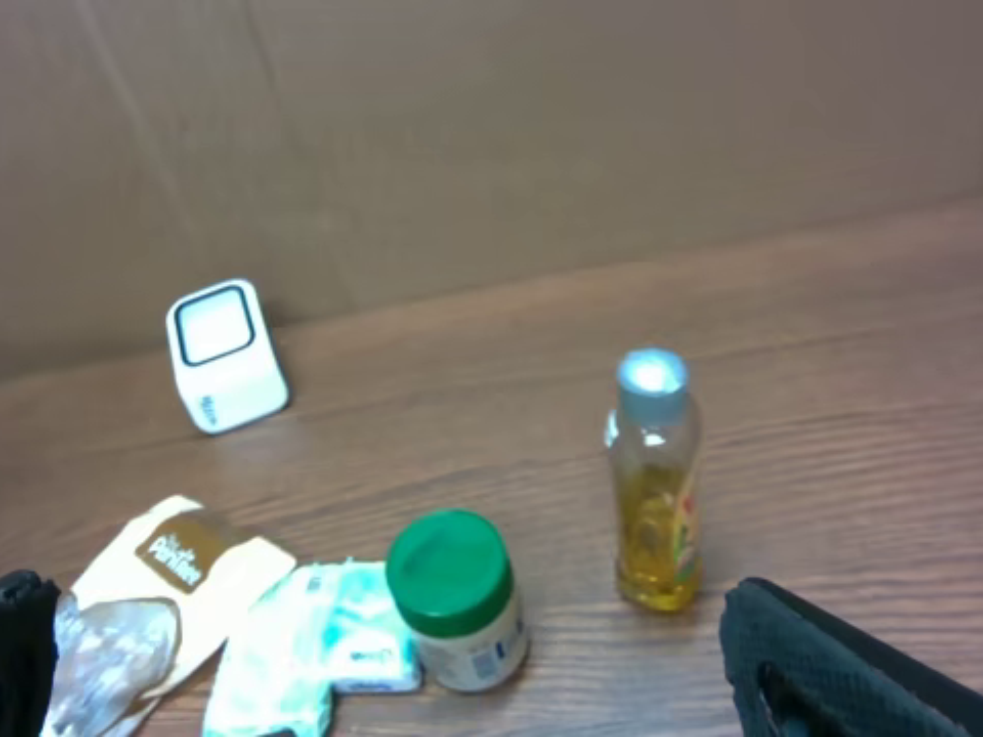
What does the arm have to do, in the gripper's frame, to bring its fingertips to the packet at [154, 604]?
16.7 cm left, 25.3 cm down, 25.8 cm forward.
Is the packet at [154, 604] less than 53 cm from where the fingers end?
Yes.
